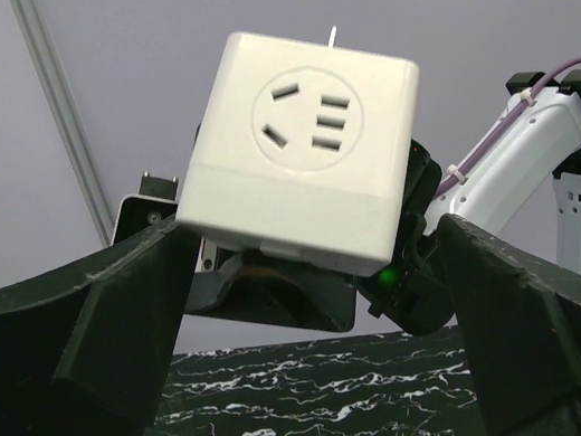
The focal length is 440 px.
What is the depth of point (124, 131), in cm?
81.4
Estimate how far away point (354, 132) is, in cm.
11.6
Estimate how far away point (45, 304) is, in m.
0.07
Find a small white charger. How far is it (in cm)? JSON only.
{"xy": [295, 178], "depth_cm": 11.2}
